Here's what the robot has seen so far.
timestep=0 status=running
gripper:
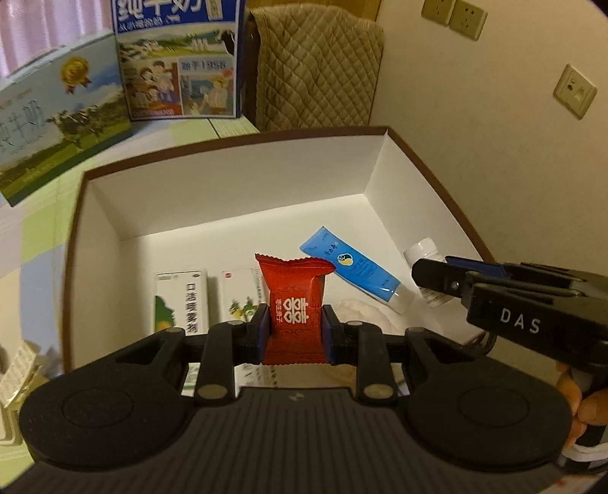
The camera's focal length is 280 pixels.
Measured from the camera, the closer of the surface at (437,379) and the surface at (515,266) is the surface at (437,379).
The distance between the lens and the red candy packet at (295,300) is 0.142 m.
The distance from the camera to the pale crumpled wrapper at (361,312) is 0.268 m.
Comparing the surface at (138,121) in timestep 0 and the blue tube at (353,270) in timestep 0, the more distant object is the surface at (138,121) in timestep 0.
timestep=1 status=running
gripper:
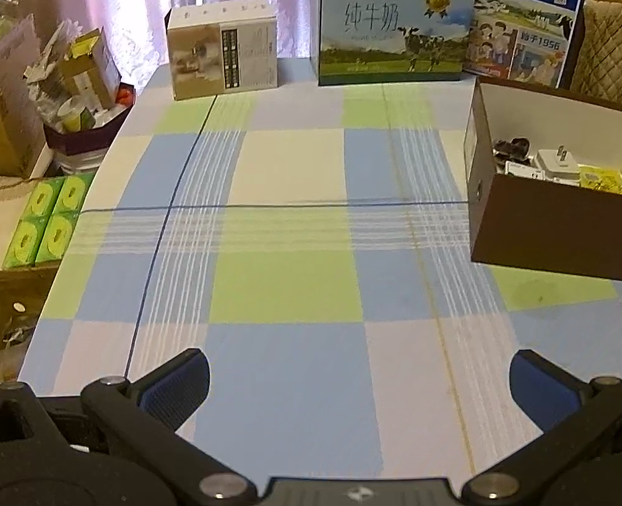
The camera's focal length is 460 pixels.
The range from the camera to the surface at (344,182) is 0.592 m.
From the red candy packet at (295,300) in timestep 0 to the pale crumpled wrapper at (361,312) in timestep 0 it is 0.147 m.
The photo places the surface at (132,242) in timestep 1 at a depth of 0.517 m.
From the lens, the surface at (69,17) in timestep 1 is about 1.474 m away.
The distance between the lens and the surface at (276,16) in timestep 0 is 0.439 m.
